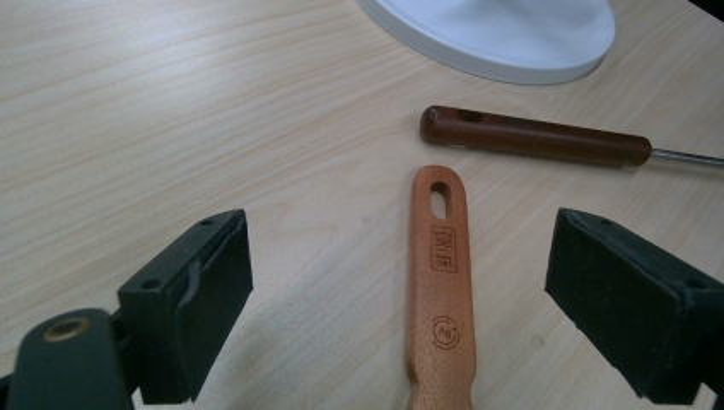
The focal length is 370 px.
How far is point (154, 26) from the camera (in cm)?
19.9
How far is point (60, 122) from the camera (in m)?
0.16
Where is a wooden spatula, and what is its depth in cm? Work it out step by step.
Position in the image: (441, 289)
Edges: (410, 287), (470, 287)
Span in pixels = 470 - 410 = 60 px
Real span ≈ 2.4 cm
Distance = focal length × real span / span in pixels = 370 × 2.4 / 60 = 14.8 cm
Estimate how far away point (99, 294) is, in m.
0.13
